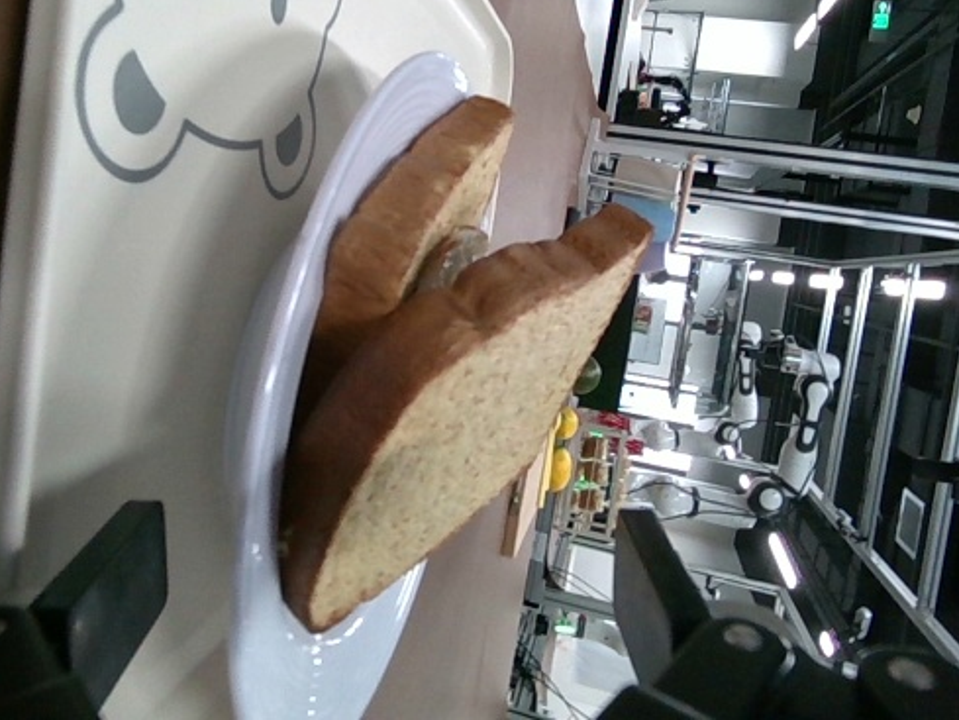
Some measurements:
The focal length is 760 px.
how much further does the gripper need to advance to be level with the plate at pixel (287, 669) 2.3 cm from the fingertips.
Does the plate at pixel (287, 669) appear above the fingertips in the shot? No.
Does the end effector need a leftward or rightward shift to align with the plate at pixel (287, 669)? Looks like left.
